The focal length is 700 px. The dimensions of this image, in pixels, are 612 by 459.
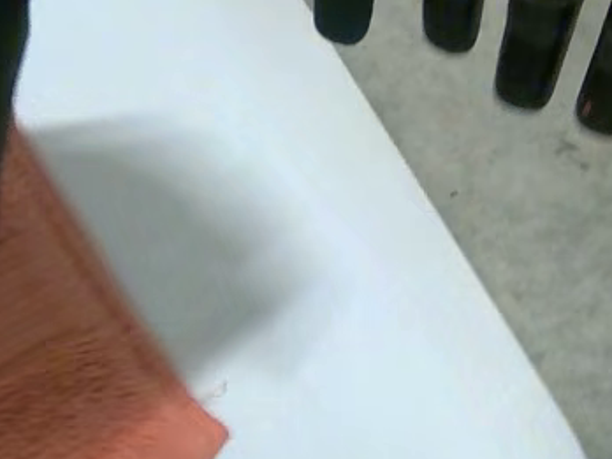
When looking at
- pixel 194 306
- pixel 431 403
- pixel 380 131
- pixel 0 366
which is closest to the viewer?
pixel 0 366

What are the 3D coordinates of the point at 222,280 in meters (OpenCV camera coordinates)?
(-0.029, 0.018, 0.245)

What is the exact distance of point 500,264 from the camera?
542mm

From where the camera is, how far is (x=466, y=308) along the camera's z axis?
18.81 inches

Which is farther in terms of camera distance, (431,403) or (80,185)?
(431,403)

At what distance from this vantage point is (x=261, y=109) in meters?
0.35

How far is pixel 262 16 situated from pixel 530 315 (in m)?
0.30

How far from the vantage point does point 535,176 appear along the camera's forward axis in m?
0.52

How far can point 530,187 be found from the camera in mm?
522

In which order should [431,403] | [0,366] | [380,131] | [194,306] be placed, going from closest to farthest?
[0,366], [194,306], [431,403], [380,131]

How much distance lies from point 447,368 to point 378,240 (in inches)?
3.24

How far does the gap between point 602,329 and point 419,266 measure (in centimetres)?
19.2

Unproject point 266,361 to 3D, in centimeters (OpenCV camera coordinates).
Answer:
(-1.4, 4.6, 23.9)

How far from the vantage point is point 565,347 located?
1.772 ft

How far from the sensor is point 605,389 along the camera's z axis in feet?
1.76

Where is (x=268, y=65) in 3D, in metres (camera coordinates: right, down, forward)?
(-0.021, -0.092, 0.400)

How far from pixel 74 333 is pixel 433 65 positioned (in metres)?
0.41

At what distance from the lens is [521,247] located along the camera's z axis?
0.53 m

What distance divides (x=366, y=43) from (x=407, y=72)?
0.04 meters

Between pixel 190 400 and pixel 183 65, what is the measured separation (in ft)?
0.54

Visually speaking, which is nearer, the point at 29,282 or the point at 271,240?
the point at 29,282

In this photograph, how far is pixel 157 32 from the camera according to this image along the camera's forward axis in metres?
0.30

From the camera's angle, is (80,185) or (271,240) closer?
(80,185)
